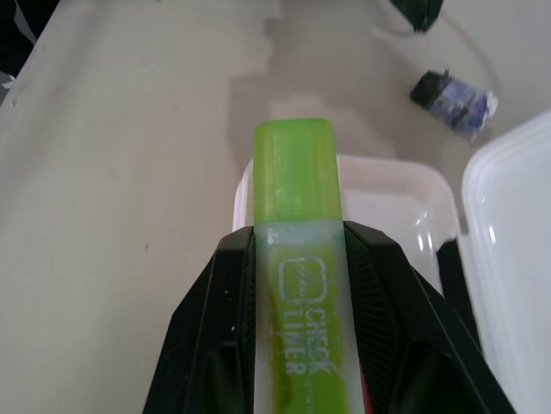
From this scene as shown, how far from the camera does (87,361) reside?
127mm

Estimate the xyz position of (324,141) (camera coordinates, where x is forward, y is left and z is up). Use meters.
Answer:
(0.102, -0.016, 0.019)

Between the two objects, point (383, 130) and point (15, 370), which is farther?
point (383, 130)

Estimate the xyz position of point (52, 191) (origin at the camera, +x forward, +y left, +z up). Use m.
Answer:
(0.154, 0.101, 0.007)

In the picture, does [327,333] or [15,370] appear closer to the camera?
[327,333]

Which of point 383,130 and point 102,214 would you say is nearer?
point 102,214

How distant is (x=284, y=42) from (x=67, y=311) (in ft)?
0.622

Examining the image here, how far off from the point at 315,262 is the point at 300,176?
0.026 metres

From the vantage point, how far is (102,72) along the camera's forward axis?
0.186 metres

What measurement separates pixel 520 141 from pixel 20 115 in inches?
9.05

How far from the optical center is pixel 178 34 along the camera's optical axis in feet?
0.674

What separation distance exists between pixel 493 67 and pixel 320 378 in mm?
260

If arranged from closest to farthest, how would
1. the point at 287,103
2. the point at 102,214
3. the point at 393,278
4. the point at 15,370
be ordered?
the point at 393,278
the point at 15,370
the point at 102,214
the point at 287,103

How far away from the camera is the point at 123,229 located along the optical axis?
0.152m

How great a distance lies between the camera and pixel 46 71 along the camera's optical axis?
0.181 meters

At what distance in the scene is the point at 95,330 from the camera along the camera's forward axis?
5.22 inches

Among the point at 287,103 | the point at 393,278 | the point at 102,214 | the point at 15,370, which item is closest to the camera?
the point at 393,278

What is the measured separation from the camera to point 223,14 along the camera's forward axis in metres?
0.218

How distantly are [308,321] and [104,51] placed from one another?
0.192 meters

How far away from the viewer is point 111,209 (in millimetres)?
155

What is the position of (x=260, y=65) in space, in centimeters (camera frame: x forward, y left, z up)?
(20.5, 0.7, 8.4)

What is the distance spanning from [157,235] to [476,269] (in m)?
0.141

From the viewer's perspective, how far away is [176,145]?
17.4 cm
